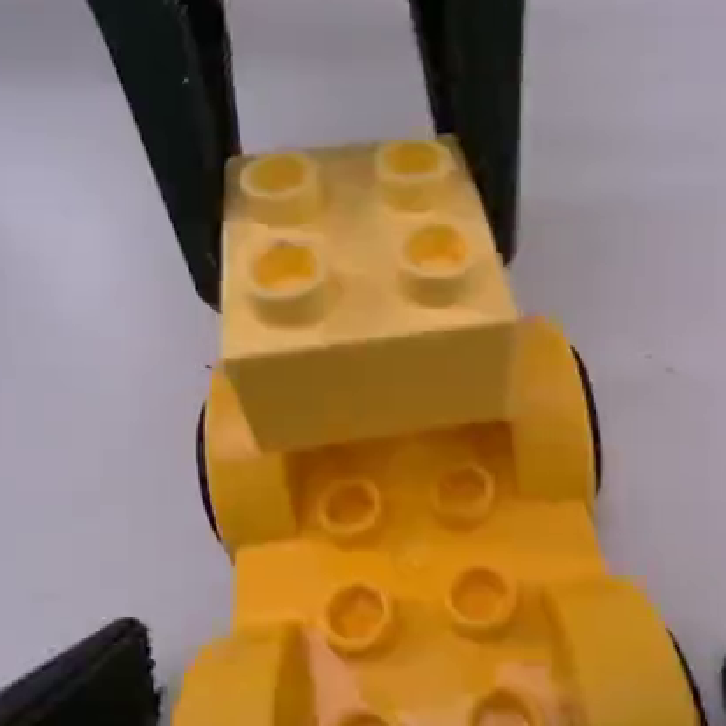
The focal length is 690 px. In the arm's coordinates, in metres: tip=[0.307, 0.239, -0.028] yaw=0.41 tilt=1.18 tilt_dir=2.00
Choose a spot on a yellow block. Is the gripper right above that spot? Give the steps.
Yellow block: at (386, 384)
Where the gripper would land: (443, 652)
Error right in the picture ≈ -0.005 m
Error up in the picture ≈ 0.017 m
Picture right, in the arm's axes = (cos(yaw), sin(yaw)) = (cos(0.41), sin(0.41)) = (0.917, 0.399)
Picture up, in the arm's axes = (-sin(yaw), cos(yaw)) = (-0.399, 0.917)
Move = error right · picture right + error up · picture up = -0.005 · (0.917, 0.399) + 0.017 · (-0.399, 0.917) = (-0.011, 0.014) m
Goal = tip + move = (0.307, 0.239) + (-0.011, 0.014) = (0.296, 0.253) m
Distance to move = √((-0.011)² + 0.014²) = 0.018 m
Lined up (within 0.02 m)? 0.018 < 0.02, so yes
